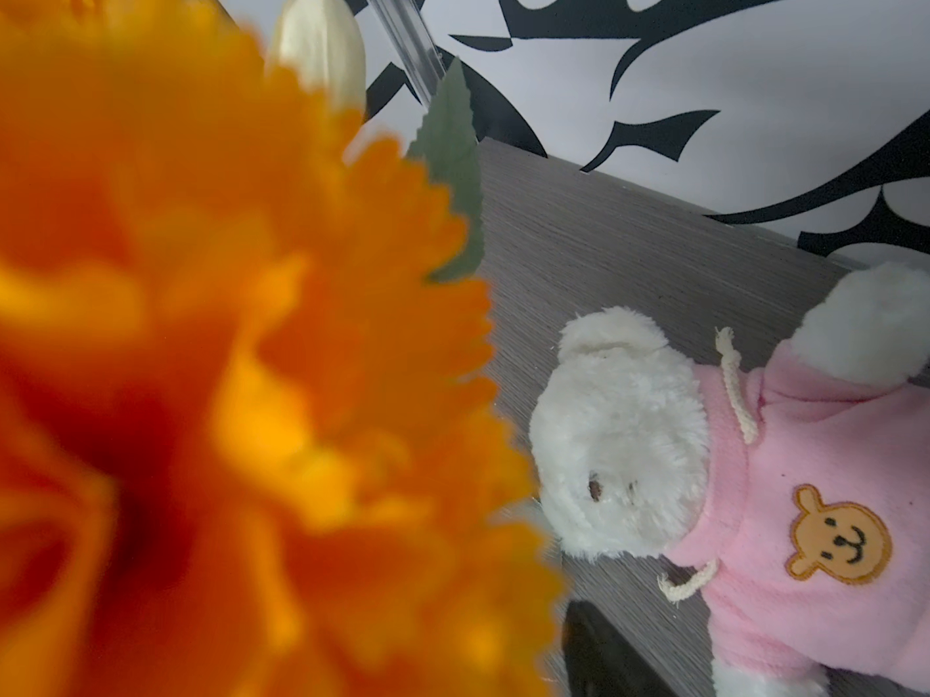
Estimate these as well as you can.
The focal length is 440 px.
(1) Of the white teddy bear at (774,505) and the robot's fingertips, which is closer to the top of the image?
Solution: the white teddy bear at (774,505)
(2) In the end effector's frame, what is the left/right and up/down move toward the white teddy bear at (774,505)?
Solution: right by 0.155m and down by 0.051m
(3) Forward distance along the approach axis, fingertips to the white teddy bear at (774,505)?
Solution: about 0.090m
